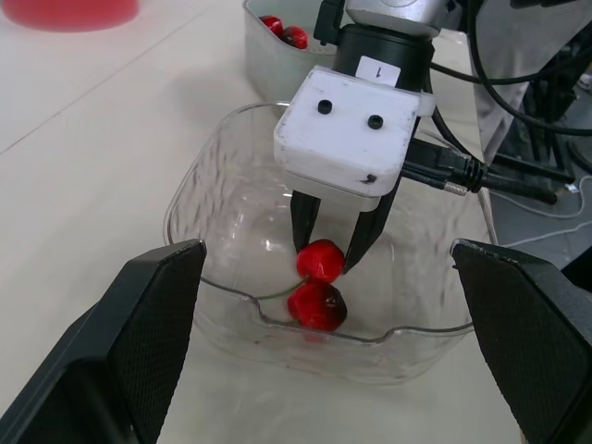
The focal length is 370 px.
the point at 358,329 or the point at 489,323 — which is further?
the point at 358,329

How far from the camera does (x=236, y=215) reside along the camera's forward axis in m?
0.264

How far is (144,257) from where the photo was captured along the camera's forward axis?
0.080m

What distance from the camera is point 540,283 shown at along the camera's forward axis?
0.226 feet

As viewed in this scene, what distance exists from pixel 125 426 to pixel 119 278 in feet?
0.086

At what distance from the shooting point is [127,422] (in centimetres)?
6.1

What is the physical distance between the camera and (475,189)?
149mm

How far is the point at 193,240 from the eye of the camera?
0.320 ft

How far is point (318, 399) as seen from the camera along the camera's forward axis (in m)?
0.189

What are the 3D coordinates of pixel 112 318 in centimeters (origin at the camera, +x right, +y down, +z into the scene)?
(-3.1, 1.6, 6.1)

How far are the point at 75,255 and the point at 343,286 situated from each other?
6.73 inches

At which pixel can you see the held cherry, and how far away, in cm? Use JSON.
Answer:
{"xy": [320, 258], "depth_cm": 21.5}

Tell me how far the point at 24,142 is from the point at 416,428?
351 millimetres

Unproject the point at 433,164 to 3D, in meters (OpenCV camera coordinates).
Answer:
(0.056, -0.024, 0.148)

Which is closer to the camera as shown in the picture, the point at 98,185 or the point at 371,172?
the point at 371,172

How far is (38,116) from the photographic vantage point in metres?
0.323

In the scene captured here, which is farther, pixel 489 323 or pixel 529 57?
pixel 529 57

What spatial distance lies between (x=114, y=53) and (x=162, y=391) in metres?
0.453
